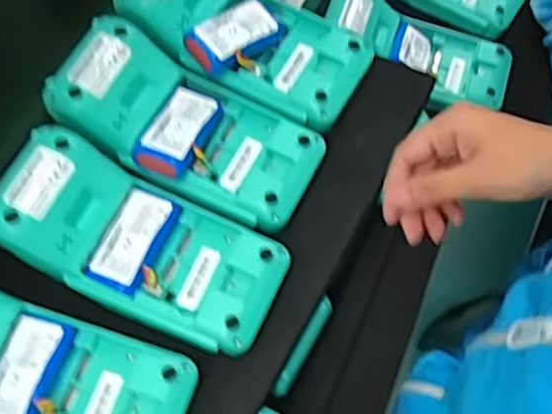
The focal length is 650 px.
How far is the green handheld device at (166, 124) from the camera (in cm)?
43.3
